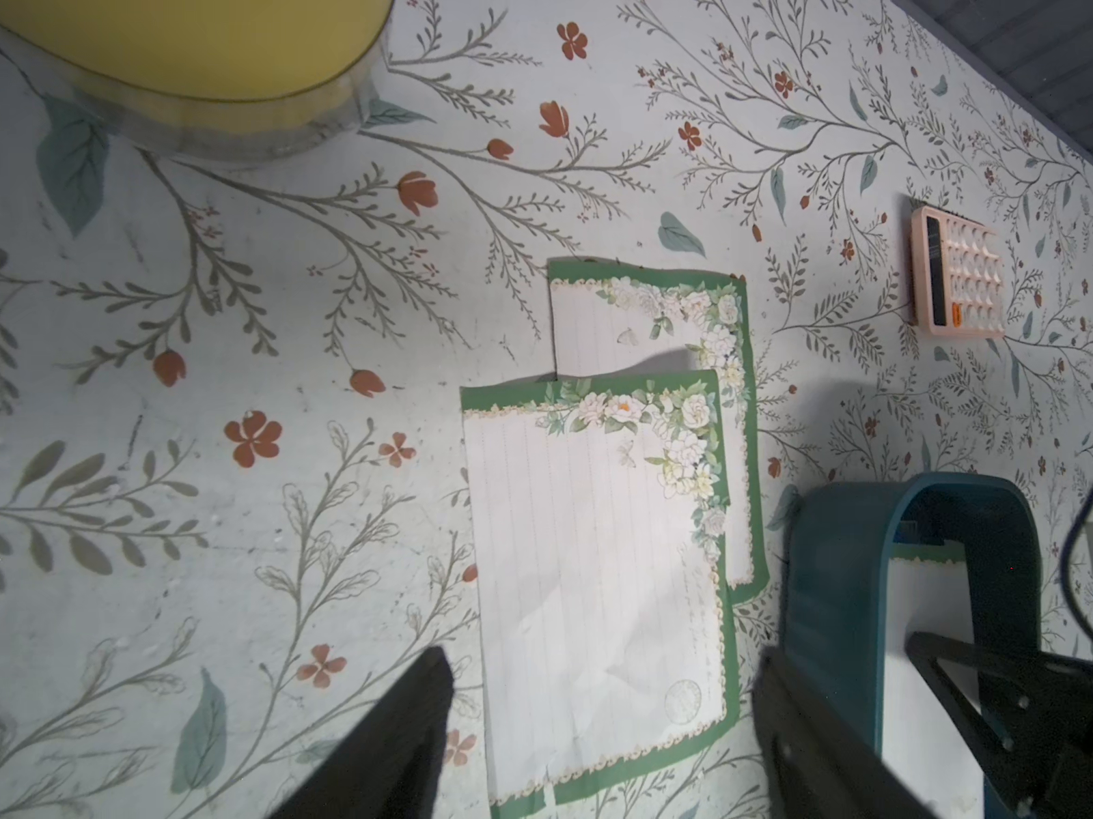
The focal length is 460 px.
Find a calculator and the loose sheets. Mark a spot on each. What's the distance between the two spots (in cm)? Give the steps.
Calculator: at (956, 277), depth: about 34.4 cm
Loose sheets: at (598, 567), depth: about 21.2 cm
Offset across the image: about 31.2 cm
Depth offset = 34.4 - 21.2 = 13.2 cm
Distance = sqrt(offset across the image^2 + depth offset^2) = sqrt(31.2^2 + 13.2^2) = 33.9 cm
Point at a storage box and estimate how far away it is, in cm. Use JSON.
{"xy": [838, 602], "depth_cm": 22.8}
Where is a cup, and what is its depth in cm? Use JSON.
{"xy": [192, 50], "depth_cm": 10.3}
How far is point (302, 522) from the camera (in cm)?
16.2
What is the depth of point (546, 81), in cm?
21.0
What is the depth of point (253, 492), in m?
0.16
